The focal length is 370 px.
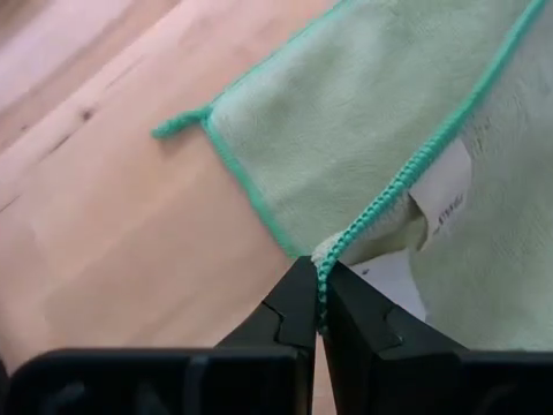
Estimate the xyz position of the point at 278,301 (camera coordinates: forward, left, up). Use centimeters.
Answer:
(7.4, 0.0, -1.9)

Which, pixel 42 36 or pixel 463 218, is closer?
pixel 463 218

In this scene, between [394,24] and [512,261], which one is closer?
[512,261]

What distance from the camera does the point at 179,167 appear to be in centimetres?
19.8

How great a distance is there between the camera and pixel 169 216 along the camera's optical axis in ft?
0.644

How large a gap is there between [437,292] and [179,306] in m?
0.124

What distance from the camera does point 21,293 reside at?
20.9 cm

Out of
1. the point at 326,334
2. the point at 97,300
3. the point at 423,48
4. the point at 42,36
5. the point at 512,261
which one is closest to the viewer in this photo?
the point at 326,334

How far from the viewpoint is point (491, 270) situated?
0.159m

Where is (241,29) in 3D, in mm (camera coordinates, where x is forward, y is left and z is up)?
(200, 19, 95)

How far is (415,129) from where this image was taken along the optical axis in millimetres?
174

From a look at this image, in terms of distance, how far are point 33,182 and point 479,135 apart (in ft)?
0.769

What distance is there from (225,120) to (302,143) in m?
0.042

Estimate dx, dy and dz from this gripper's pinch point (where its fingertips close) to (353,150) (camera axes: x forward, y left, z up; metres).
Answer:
(0.070, -0.023, 0.048)

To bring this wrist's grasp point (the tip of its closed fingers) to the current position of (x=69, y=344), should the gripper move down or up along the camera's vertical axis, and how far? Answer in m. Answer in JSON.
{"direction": "down", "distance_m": 0.052}

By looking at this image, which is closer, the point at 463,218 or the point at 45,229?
the point at 463,218

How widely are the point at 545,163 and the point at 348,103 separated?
0.303ft

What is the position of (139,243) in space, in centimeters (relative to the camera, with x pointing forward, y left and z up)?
(19.8, 7.1, -1.9)

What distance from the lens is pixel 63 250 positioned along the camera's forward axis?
20.7 centimetres

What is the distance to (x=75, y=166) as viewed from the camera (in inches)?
8.31

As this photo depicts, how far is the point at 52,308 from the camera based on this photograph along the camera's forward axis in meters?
0.204

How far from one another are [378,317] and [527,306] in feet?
0.418

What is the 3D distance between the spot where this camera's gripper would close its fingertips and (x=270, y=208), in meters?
0.081

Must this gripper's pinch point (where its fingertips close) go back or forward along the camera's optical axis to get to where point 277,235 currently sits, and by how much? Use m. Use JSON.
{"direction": "forward", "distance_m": 0.074}

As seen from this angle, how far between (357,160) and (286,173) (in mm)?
35

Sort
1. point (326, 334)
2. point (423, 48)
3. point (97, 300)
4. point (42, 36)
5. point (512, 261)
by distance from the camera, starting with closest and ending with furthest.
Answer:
1. point (326, 334)
2. point (512, 261)
3. point (423, 48)
4. point (97, 300)
5. point (42, 36)

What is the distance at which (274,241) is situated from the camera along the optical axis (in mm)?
183
